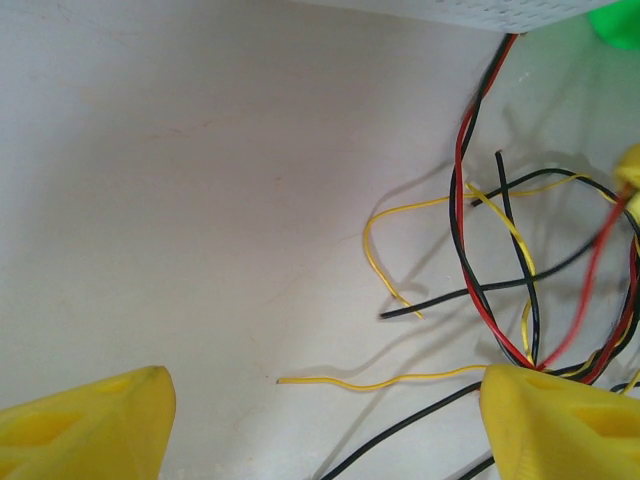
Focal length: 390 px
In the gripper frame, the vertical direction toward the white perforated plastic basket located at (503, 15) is up.
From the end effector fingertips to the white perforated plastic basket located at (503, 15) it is 22.4 centimetres.
